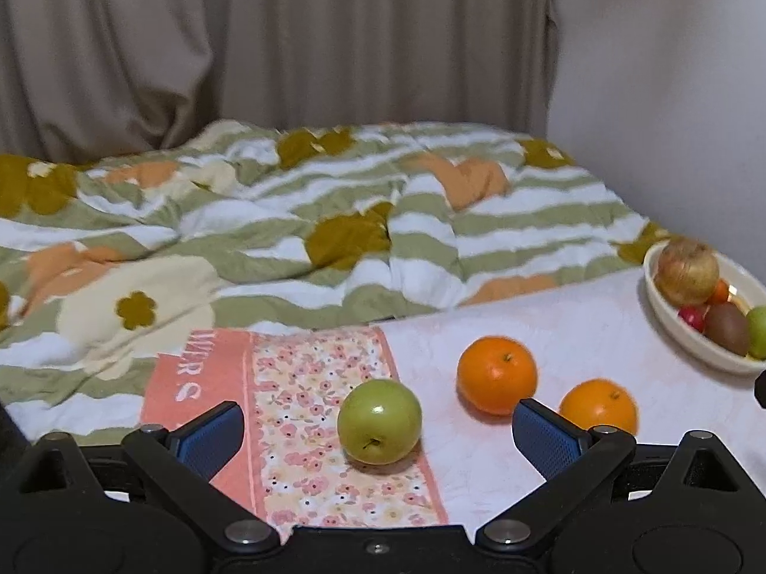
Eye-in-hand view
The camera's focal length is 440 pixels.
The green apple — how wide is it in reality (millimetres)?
Around 52 mm, I'd say.

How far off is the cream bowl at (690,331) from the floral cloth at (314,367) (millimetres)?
About 327 mm apart.

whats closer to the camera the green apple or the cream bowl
It's the green apple.

